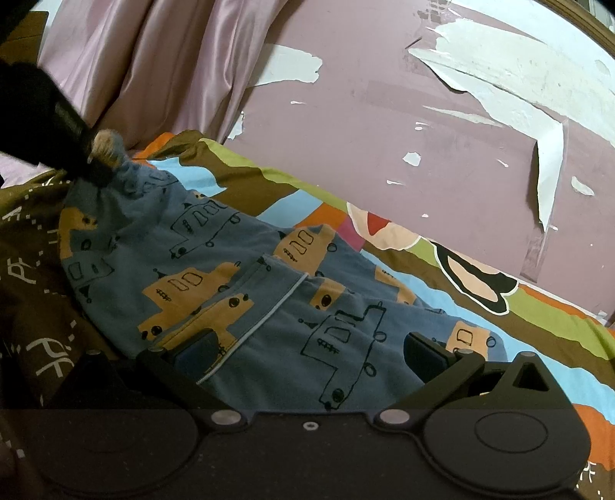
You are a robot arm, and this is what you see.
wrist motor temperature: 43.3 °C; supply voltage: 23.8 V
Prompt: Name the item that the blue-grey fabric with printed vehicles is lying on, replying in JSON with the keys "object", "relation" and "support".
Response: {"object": "blue-grey fabric with printed vehicles", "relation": "on", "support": "multicoloured patterned cloth"}

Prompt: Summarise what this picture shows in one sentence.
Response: A black robot gripper is in front of a crumpled blue-grey fabric printed with vehicles, which lies on a colourful patterned cloth near a pinkish-mauve surface with peeling paint and a pink curtain.

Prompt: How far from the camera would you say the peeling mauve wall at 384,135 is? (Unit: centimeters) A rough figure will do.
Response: 44 cm

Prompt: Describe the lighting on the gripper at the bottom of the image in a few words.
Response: dark, mostly in shadow

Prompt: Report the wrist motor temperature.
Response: 43.3 °C

